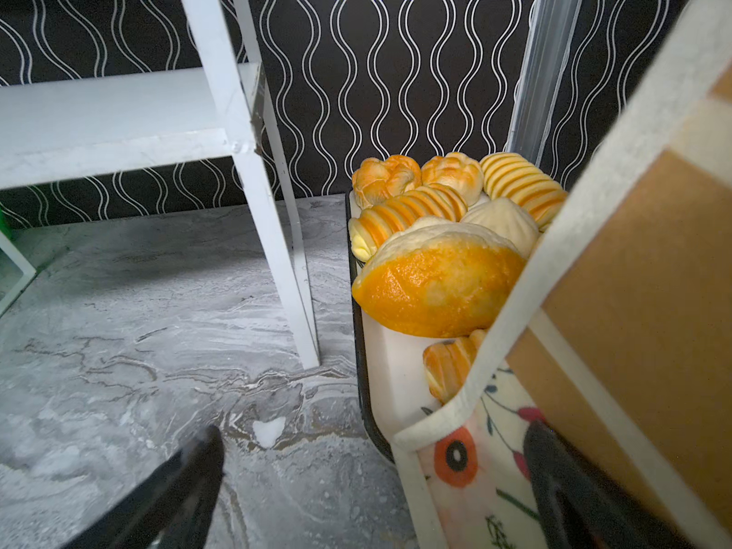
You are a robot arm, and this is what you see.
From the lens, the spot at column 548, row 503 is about 8.5 cm away.
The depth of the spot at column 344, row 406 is 21.1 cm.
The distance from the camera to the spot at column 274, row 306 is 28.5 cm.
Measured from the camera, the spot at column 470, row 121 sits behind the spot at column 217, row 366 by 19.4 cm.
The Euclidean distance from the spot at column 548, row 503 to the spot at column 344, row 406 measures 14.4 cm.
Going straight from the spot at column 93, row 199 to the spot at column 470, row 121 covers 52.3 cm.
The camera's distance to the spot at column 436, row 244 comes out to 21.9 cm.
